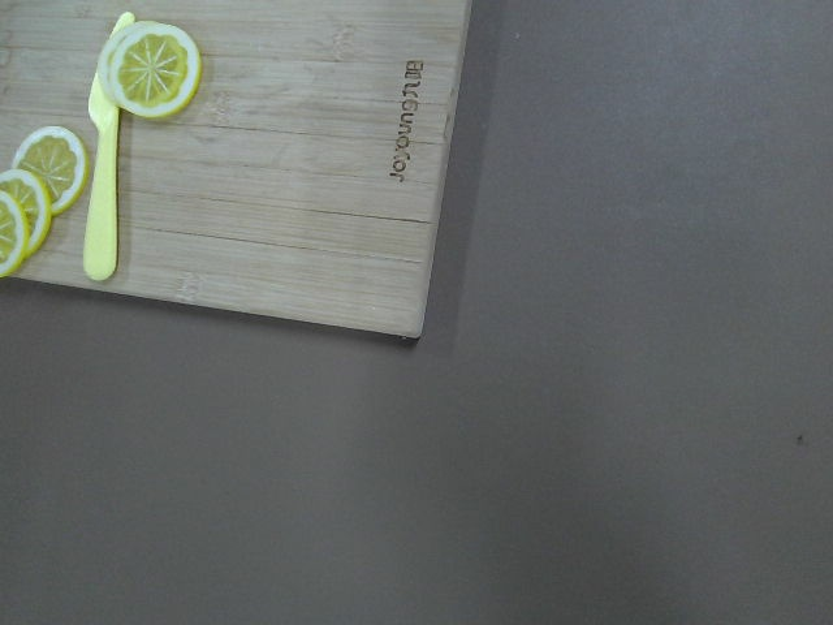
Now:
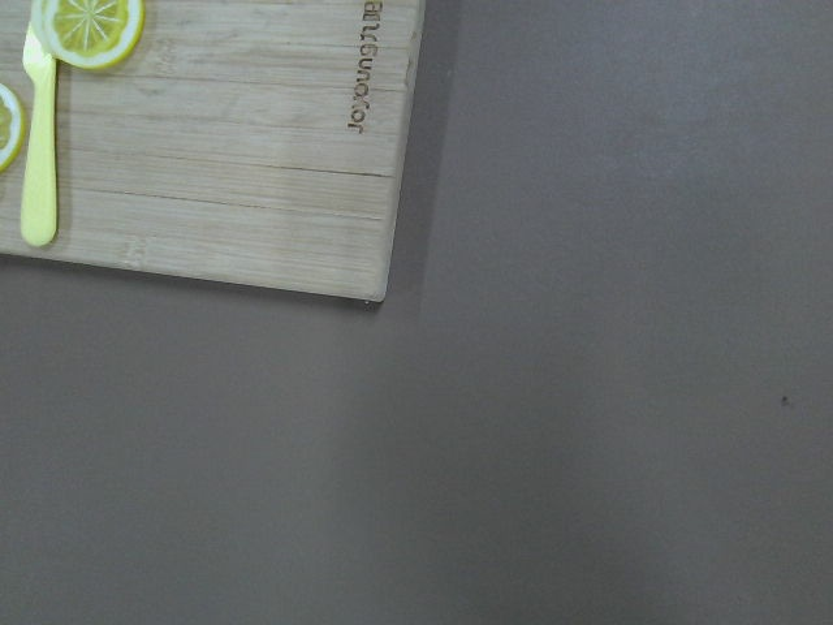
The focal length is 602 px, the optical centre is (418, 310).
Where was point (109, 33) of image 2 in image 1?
[170, 85]
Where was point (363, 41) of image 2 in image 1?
[405, 96]
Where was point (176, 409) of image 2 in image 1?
[222, 434]
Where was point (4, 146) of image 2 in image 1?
[69, 187]
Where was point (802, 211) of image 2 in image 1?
[817, 261]
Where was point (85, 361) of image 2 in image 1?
[137, 387]
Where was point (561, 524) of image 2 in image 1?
[586, 552]
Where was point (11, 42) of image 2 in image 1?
[77, 91]
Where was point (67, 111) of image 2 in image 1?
[128, 156]
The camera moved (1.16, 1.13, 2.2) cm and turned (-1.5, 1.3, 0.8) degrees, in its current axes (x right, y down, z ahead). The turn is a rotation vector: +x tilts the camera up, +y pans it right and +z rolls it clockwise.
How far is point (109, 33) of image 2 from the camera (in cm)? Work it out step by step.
Match in image 1: (170, 85)
Lens distortion: small
With the camera's turn undone = (170, 85) rotated by (1.5, -1.3, -0.8) degrees = (148, 68)
Shift in x = 148 − 109 = 39 px
Pixels from centre = 148 − 418 = -270 px
Depth = (focal length × move right − pixels from centre × move ahead) / shift = (602 × 1.16 − (-270) × 2.2) / 39 = (698.32 − (-594)) / 39 = 1292.32 / 39 = 33.1 cm
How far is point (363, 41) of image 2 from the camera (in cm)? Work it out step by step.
Match in image 1: (405, 96)
Lens distortion: small
With the camera's turn undone = (405, 96) rotated by (1.5, -1.3, -0.8) degrees = (388, 78)
Shift in y = 78 − 41 = 37 px
Pixels from centre = 78 − 310 = -232 px
Depth = (focal length × move down − pixels from centre × move ahead) / shift = (602 × 1.13 − (-232) × 2.2) / 37 = (680.26 − (-510.4)) / 37 = 1190.66 / 37 = 32.2 cm
